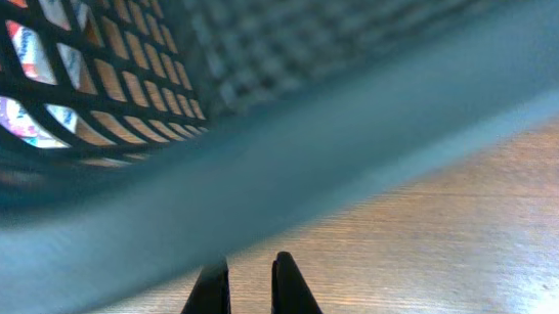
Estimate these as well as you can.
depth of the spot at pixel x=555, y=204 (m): 0.30
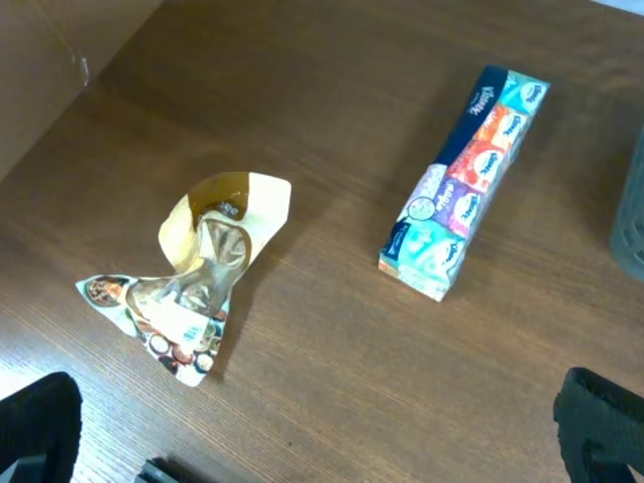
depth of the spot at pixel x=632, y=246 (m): 0.40
